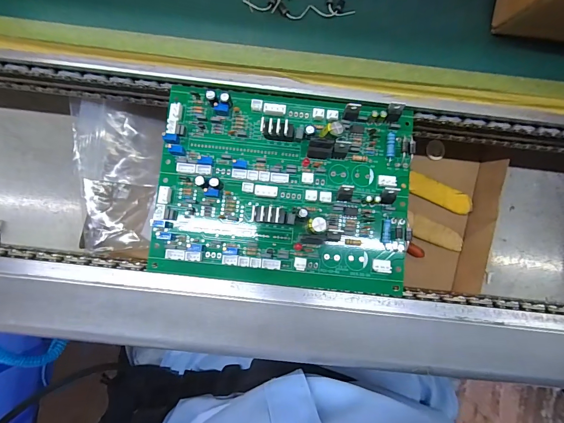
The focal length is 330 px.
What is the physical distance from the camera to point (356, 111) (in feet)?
0.756

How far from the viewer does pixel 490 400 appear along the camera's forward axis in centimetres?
67.5

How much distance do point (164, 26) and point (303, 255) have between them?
21.9 cm

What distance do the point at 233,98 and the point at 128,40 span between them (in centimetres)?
7.9

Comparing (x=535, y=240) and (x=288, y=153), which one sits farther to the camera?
(x=535, y=240)

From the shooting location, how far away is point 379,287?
0.234 meters

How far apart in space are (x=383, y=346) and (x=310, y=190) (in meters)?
0.115

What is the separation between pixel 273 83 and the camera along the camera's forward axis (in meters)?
0.239

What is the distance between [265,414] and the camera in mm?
197

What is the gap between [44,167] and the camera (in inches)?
13.20

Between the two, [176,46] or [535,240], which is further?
[535,240]

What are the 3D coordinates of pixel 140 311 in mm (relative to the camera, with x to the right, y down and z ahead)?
(-92, 65, 215)

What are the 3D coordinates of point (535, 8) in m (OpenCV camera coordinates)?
(0.157, -0.125, 0.205)

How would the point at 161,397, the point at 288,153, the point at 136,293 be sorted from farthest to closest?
the point at 161,397 → the point at 288,153 → the point at 136,293

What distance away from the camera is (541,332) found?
0.223 m

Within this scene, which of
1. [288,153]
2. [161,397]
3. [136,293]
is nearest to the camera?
[136,293]

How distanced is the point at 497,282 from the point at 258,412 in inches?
10.83

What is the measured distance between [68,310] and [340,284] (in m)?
0.179

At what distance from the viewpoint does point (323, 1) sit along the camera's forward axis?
0.799 ft

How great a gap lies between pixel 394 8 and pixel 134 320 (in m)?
0.282

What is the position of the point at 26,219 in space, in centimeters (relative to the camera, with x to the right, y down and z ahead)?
(-25.5, 0.8, 33.0)

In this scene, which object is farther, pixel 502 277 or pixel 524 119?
pixel 502 277

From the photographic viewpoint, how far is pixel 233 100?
0.242m
